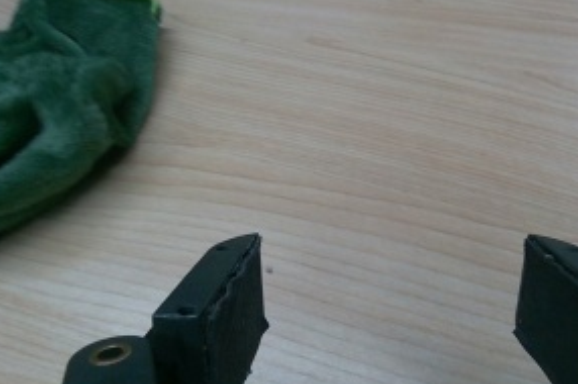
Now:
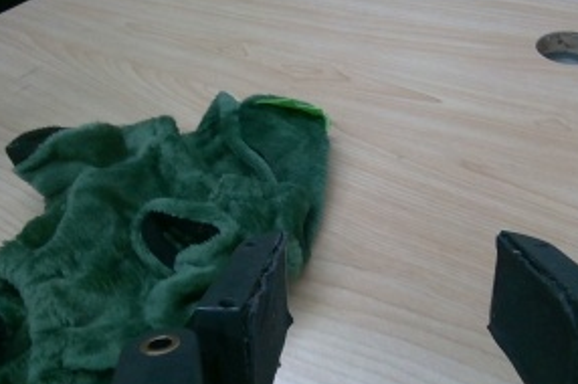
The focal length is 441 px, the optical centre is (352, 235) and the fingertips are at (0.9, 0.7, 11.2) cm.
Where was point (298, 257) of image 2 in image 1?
[106, 136]
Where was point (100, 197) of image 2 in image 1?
out of view
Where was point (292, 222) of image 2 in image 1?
[91, 87]
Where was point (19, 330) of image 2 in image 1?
out of view
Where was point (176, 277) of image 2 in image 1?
out of view
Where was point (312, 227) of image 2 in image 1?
[133, 107]
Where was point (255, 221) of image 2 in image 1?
[50, 91]
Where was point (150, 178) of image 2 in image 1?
out of view
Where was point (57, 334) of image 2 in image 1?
out of view
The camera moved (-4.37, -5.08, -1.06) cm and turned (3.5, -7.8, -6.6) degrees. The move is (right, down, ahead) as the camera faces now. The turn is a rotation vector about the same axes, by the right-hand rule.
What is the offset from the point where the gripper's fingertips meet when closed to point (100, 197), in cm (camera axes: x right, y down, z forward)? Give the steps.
Match in image 1: out of view, so can't triangulate
Depth by eye ≈ 22.0 cm
Right of the camera ≈ -12.7 cm
Down from the camera ≈ -2.0 cm
From the fingertips = (right, down, depth) - fingertips = (-12.7, -2.0, 22.0) - (0.9, 0.7, 11.2) = (-13.6, -2.7, 10.8) cm
Would closing now pinch that exact spot? no
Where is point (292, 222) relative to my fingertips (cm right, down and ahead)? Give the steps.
Match in image 1: (91, 87)
Lens distortion: small
Without the rotation = (91, 87) rotated by (-3.5, 7.8, 6.6) degrees = (186, 102)
Shift in y = 102 - 222 = -120 px
Pixels from centre = 102 - 235 = -133 px
Depth = (focal length · move down - pixels from centre · move ahead) / shift = (441 · (-5.08) - (-133) · (-1.06)) / (-120) = (-2240.28 - 140.98) / (-120) = -2381.26 / (-120) = 19.8 cm
Right of the camera = (x - centre x) · depth / focal length = (292 - 352) · 19.8 / 441 = -2.7 cm
Down from the camera = (y - centre y) · depth / focal length = (222 - 235) · 19.8 / 441 = -0.6 cm
From the fingertips = (right, down, depth) - fingertips = (-2.7, -0.6, 19.8) - (0.9, 0.7, 11.2) = (-3.6, -1.3, 8.6) cm
Would closing now pinch that exact spot? no
